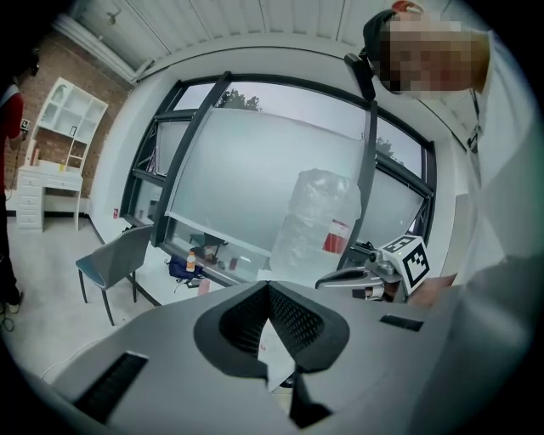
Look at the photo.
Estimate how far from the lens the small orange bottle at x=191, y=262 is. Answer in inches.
About 38.8 in
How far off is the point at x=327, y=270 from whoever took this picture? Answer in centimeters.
About 39.9 cm
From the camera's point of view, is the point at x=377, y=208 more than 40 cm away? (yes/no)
Yes
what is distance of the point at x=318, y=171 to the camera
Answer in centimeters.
About 41.8 cm
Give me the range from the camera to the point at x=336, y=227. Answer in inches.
About 14.8 in
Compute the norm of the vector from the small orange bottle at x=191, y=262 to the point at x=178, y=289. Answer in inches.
About 10.2 in
